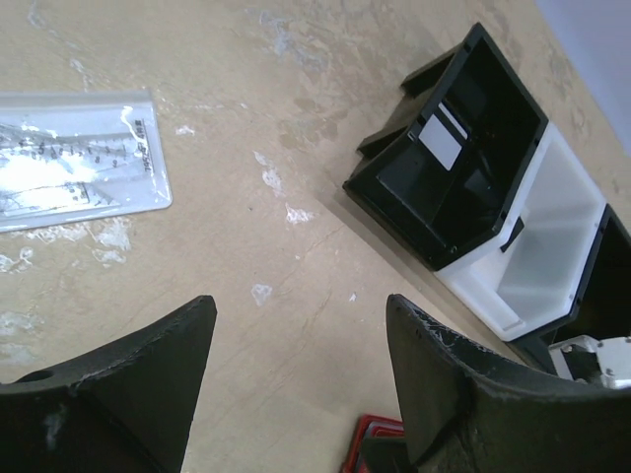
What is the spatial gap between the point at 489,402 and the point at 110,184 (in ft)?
0.848

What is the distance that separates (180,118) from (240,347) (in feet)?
0.571

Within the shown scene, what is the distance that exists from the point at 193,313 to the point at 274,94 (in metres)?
0.240

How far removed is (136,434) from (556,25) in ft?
2.205

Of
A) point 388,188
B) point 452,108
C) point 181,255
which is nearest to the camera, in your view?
point 181,255

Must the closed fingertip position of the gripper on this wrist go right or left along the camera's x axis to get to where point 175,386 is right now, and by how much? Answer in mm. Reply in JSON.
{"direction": "left", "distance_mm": 32}

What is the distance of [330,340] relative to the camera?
32.4 centimetres

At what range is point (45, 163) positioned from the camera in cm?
23.2

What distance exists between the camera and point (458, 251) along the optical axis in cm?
33.1

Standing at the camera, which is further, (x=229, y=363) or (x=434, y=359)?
(x=229, y=363)

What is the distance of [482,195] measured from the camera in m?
0.353

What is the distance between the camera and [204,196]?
28.2 cm

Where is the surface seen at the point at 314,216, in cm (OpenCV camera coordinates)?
(-0.5, -2.0, 32.4)

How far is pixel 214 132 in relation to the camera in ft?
0.946

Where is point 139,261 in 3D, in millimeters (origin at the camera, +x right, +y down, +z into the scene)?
(-122, 15, 258)

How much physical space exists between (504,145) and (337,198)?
185 mm

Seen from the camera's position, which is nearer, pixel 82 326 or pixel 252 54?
pixel 82 326

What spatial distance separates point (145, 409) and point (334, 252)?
252 mm

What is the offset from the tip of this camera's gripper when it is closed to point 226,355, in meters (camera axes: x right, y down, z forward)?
(-0.061, 0.060, 0.134)

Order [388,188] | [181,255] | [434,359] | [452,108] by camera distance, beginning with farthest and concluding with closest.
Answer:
[452,108], [388,188], [181,255], [434,359]

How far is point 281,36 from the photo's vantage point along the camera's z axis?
12.63 inches

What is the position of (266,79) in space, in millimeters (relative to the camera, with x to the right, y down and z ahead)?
(-44, -131, 312)

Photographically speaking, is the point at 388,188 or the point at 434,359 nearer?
the point at 434,359

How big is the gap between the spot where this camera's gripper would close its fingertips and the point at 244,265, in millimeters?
153

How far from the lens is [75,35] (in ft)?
0.814

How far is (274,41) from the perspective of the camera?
31.7 centimetres

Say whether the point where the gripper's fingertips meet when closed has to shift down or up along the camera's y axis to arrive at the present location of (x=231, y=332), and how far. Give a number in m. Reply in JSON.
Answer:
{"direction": "down", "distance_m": 0.044}
